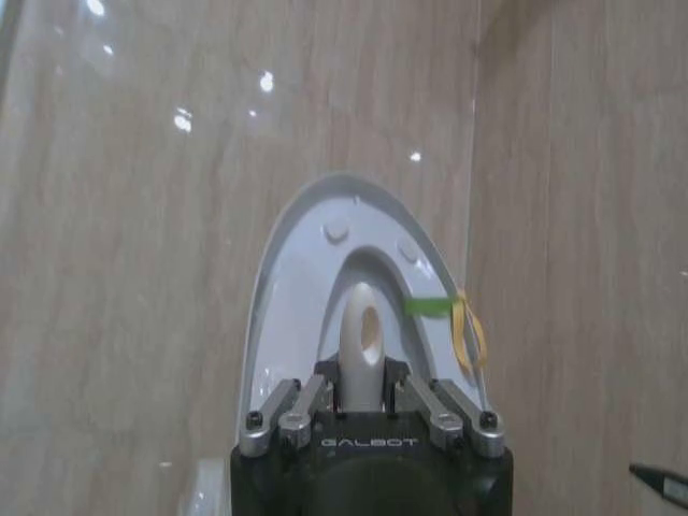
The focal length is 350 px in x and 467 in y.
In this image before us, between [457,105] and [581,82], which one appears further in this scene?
[457,105]

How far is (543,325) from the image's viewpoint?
2.775ft

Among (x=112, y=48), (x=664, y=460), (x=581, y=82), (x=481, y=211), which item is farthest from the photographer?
(x=481, y=211)

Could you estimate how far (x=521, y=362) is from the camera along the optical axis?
2.896 ft

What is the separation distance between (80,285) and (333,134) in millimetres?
611

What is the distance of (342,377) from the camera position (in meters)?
0.177

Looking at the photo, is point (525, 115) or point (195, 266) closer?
point (195, 266)

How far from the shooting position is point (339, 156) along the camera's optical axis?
36.52 inches

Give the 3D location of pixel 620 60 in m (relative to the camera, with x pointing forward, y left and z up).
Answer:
(0.774, -0.629, 0.340)

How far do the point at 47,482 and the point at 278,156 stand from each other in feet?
2.126

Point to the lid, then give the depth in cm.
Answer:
[312,238], 53.5 cm

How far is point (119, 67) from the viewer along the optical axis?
71.4cm

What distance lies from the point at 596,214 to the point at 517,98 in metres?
0.374

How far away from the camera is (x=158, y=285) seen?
713 mm

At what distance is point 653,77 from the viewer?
0.713m

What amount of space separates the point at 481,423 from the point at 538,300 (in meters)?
0.863

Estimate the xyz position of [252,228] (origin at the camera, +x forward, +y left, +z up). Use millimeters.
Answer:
(806, 209, 58)

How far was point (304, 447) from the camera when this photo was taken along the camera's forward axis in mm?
119
